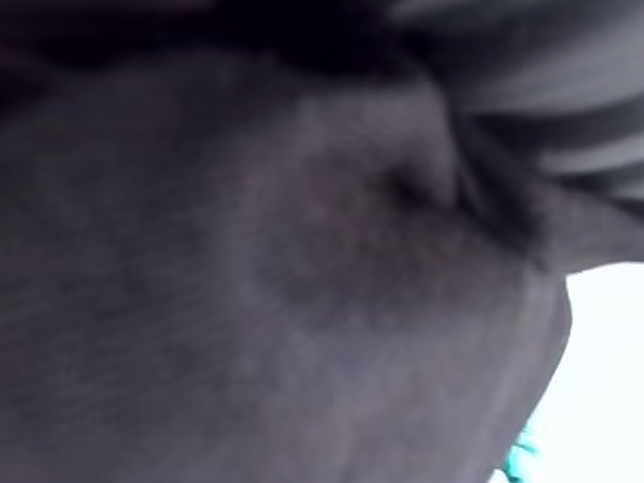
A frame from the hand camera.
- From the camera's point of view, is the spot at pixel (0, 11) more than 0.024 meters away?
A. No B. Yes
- B
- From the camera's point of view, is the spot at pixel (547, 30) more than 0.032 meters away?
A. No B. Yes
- B
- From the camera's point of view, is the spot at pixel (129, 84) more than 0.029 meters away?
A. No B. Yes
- B
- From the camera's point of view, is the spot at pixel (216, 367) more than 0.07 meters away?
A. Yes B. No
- B
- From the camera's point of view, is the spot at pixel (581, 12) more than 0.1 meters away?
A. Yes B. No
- B
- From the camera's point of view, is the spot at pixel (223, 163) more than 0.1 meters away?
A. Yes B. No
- B
